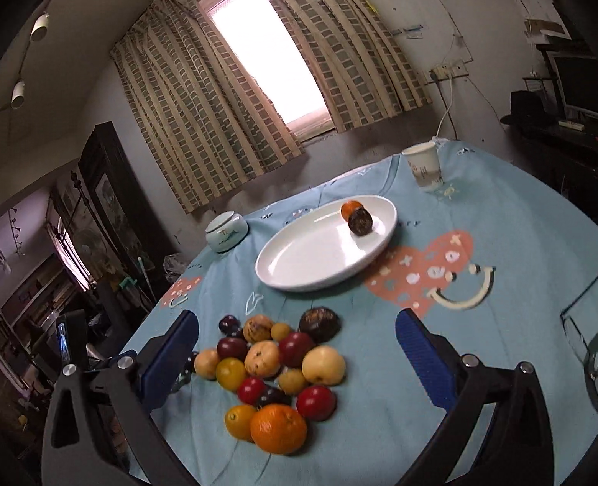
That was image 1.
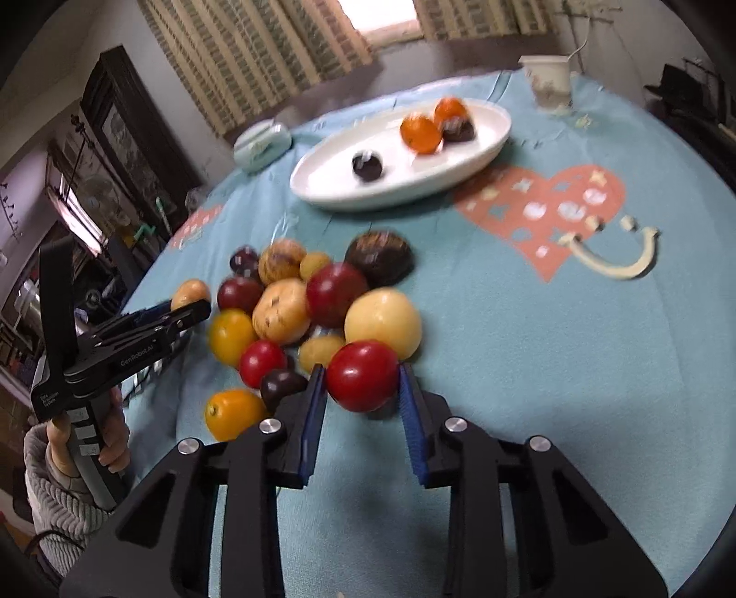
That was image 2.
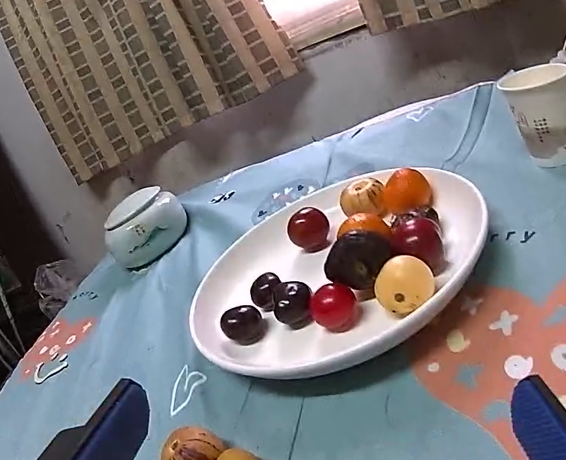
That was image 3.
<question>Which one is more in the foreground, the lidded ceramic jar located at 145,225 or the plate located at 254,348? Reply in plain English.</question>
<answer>That would be the plate.</answer>
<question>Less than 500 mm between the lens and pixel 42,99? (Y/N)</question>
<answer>N</answer>
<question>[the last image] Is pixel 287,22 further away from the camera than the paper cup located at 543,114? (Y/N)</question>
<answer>Y</answer>
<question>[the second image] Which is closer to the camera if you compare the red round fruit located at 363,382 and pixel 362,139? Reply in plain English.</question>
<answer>The red round fruit located at 363,382 is nearer.</answer>
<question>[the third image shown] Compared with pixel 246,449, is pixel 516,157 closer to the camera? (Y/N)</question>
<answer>N</answer>
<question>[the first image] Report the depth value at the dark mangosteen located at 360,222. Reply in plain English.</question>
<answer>That's 375 mm.</answer>
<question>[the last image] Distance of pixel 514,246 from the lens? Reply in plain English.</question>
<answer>Approximately 282 mm.</answer>
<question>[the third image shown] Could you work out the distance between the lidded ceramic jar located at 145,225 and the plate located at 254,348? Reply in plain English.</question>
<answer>Around 360 mm.</answer>
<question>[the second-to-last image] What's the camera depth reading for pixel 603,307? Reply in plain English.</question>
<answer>The camera is 111 mm from pixel 603,307.</answer>
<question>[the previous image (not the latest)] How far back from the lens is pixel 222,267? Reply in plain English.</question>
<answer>Around 310 mm.</answer>
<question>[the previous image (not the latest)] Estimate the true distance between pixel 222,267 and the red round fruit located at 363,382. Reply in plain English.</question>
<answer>roughly 273 mm</answer>
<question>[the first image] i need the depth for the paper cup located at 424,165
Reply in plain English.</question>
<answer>It's about 369 mm away.</answer>
